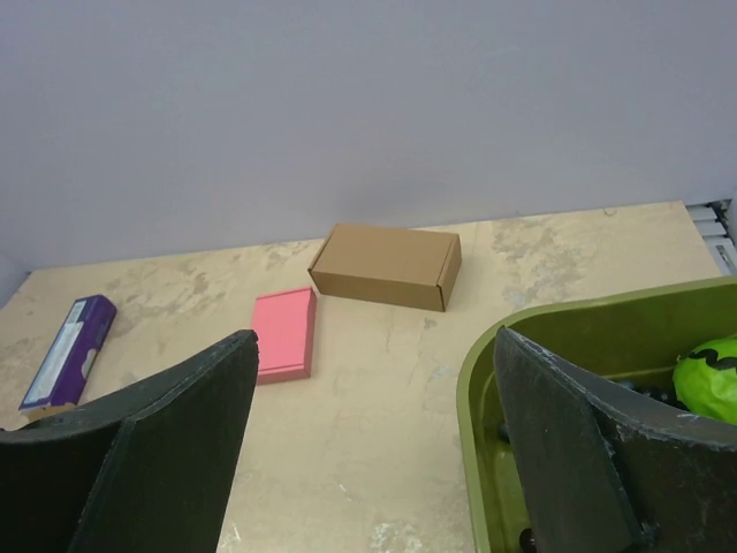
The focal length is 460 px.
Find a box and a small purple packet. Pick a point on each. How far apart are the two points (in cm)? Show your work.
Box: pixel (408, 267), depth ≈ 56.2 cm
Small purple packet: pixel (60, 380), depth ≈ 59.1 cm
Difference in the image plane ≈ 48.0 cm
Depth difference = 59.1 − 56.2 = 2.9 cm
Straight-line distance = √(difference in the image plane² + depth difference²) = √(48.0² + 2.9²) = 48.1 cm
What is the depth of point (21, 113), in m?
0.60
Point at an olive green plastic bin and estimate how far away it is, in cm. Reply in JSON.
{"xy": [630, 334], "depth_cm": 35.5}
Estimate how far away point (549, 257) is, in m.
0.59
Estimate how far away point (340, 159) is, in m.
0.61
